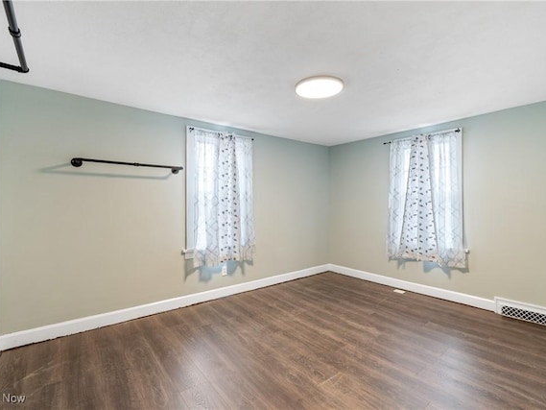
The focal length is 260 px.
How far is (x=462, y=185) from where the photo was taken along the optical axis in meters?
3.20

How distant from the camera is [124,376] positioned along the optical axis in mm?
1899

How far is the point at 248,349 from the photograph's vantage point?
87.7 inches

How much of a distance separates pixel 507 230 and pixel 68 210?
4596 millimetres

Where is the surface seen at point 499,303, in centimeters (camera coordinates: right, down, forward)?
(257, 112, 289)

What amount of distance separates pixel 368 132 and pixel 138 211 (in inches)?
129

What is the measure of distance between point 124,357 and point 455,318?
324 centimetres

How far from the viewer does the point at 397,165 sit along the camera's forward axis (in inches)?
149

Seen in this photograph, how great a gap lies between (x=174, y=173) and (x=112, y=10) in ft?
6.06

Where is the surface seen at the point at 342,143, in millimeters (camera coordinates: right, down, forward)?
(1234, -1088, 4611)

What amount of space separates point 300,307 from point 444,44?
9.26 ft

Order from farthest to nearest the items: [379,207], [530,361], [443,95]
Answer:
[379,207] > [443,95] > [530,361]

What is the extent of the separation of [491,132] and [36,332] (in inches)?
200

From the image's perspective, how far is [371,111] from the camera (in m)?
2.97

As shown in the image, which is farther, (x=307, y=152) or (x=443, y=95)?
(x=307, y=152)

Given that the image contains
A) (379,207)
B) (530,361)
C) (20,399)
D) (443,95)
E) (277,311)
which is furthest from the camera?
(379,207)

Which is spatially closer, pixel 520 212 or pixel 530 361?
pixel 530 361

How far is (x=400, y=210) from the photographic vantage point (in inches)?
148

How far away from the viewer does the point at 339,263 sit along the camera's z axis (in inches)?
184

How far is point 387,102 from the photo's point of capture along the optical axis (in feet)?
8.82

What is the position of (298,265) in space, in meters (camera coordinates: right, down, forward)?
(0.45, 1.02, 4.42)

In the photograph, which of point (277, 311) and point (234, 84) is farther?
point (277, 311)

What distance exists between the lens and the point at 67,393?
174 centimetres
